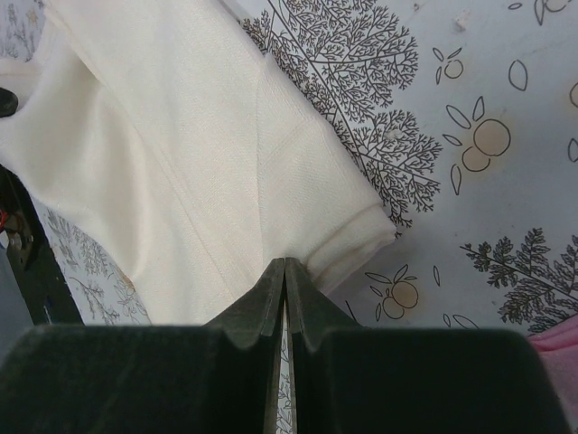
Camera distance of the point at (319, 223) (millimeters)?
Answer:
Estimated at 129 millimeters.
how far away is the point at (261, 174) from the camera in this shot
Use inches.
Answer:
Approximately 5.7 inches.
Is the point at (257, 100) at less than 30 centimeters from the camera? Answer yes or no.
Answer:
yes
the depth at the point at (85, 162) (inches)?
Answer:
Approximately 8.2 inches.
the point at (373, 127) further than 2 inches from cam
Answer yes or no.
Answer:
yes
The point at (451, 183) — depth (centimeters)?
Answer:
Its depth is about 11.5 centimeters.
